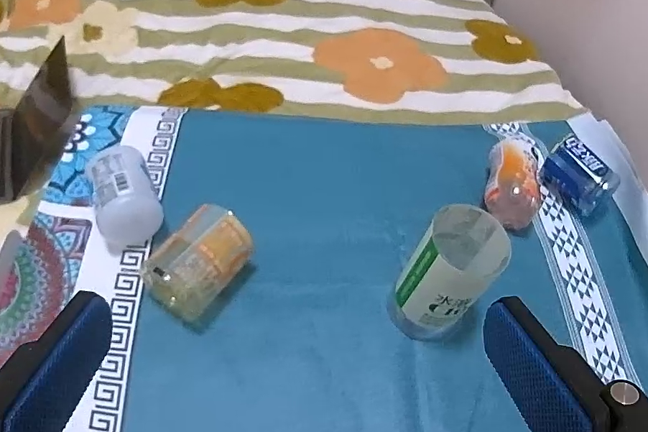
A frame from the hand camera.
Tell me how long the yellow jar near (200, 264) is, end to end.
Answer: around 91 millimeters
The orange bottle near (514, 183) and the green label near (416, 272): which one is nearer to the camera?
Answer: the green label
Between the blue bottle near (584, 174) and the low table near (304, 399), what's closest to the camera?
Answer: the low table
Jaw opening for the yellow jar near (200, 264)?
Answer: around 59 millimeters
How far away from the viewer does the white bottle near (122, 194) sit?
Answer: around 345 millimeters
